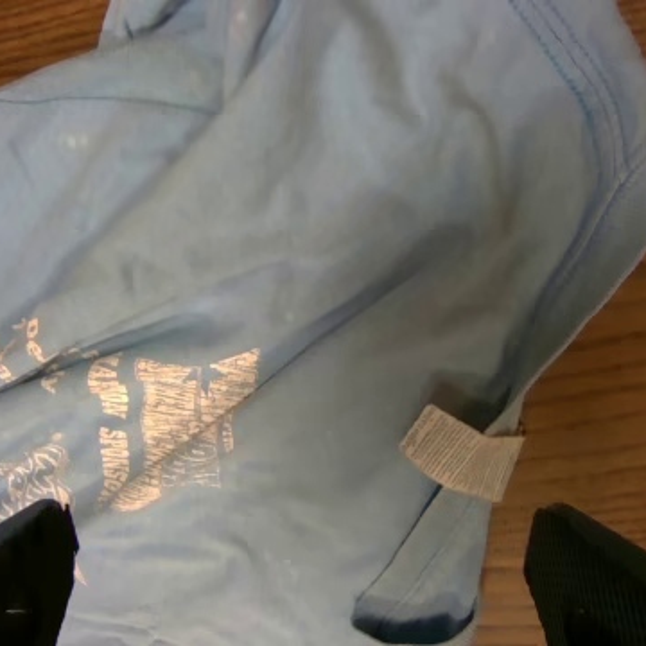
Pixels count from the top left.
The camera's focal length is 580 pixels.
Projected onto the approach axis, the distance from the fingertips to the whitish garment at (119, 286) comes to 14.9 centimeters.
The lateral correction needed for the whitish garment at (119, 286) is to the left.
